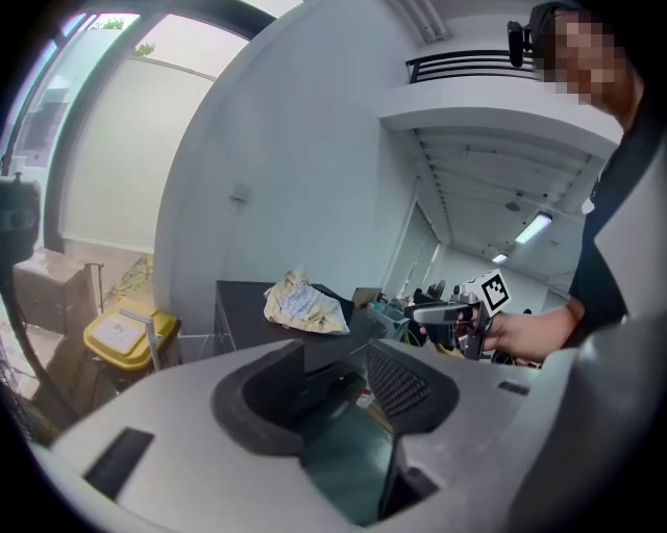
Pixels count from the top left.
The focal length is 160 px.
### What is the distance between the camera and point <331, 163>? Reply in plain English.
Relative to the camera, point <331, 163> sits at a depth of 100.6 cm.

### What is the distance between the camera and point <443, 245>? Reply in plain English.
Relative to the camera, point <443, 245> sits at a depth of 487.4 cm.

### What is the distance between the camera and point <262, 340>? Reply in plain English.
Relative to the camera, point <262, 340> sits at a depth of 36.4 cm.

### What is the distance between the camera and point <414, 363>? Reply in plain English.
Relative to the camera, point <414, 363> sits at a depth of 6.0 cm.

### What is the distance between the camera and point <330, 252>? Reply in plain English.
Relative to the camera, point <330, 252> sits at a depth of 130.9 cm.

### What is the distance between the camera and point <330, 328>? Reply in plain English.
Relative to the camera, point <330, 328> sits at a depth of 48.9 cm.

